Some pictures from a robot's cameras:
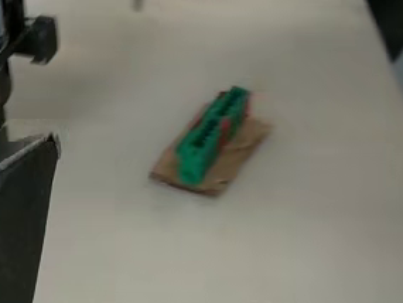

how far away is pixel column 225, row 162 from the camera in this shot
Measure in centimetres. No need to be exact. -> about 21 cm
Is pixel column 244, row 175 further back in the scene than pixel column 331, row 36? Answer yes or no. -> no
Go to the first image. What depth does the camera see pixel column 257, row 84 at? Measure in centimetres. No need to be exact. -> about 25 cm
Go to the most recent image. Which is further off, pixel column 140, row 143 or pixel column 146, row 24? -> pixel column 146, row 24
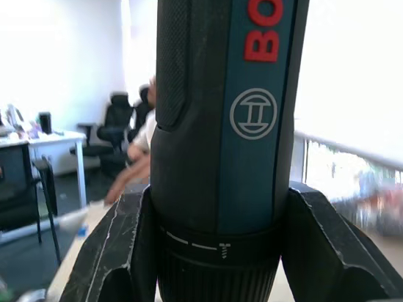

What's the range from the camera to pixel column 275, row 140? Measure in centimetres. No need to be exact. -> about 7 cm
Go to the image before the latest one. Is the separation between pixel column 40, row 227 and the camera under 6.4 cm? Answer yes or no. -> no
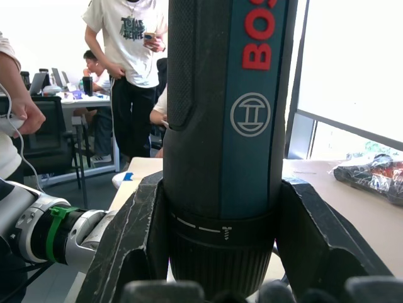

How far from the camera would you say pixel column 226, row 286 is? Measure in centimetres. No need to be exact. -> about 8 cm
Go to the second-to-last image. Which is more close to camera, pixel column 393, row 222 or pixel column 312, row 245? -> pixel column 312, row 245
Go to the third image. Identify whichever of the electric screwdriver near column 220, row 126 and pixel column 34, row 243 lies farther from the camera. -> pixel column 34, row 243
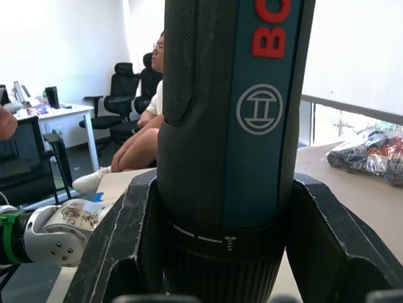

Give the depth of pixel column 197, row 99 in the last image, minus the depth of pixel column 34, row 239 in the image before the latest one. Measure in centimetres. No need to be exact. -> -18 cm
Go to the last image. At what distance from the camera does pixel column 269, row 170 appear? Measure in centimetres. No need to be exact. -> about 7 cm
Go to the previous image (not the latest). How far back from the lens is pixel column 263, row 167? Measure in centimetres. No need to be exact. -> about 7 cm
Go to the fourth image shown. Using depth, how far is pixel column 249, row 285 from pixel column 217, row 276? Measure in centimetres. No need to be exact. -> about 1 cm
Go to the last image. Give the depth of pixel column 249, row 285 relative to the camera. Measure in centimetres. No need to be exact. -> about 8 cm
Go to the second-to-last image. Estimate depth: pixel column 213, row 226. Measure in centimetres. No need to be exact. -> about 7 cm
